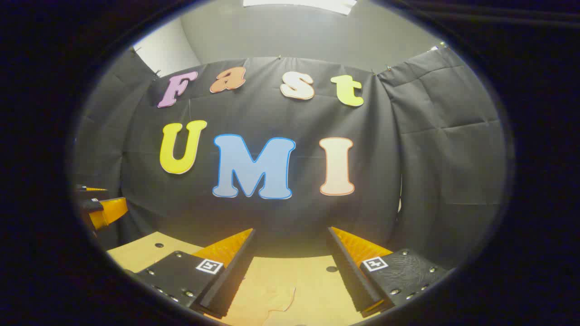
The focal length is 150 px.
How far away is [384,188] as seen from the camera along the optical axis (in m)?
0.619

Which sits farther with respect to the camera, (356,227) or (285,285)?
(356,227)

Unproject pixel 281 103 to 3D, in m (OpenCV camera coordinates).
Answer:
(-0.022, -0.388, 0.617)

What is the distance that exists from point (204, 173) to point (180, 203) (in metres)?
0.204

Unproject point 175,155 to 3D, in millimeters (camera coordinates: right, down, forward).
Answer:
(-528, -114, 558)

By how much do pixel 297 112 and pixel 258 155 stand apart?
287 millimetres

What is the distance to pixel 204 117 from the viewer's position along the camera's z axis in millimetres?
583

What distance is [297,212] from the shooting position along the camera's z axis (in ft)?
1.924

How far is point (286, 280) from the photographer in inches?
18.02

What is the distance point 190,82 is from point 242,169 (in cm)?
77.7

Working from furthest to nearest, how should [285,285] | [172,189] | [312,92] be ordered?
[312,92] → [172,189] → [285,285]

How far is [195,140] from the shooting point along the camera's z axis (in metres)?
0.566

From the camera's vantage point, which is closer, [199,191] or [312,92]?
[199,191]

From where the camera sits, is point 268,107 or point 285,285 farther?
point 268,107

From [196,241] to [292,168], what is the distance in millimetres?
593

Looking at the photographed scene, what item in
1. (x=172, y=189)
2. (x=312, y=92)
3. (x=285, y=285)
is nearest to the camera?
(x=285, y=285)

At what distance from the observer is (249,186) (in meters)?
0.564

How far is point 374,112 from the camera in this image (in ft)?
2.150

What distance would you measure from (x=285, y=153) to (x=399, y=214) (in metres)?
0.694

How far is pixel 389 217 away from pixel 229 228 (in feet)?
2.545

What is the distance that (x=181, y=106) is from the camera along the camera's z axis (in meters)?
0.588

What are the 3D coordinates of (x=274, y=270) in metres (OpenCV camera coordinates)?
(-0.052, 0.462, 0.528)

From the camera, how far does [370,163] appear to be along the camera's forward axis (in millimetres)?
626
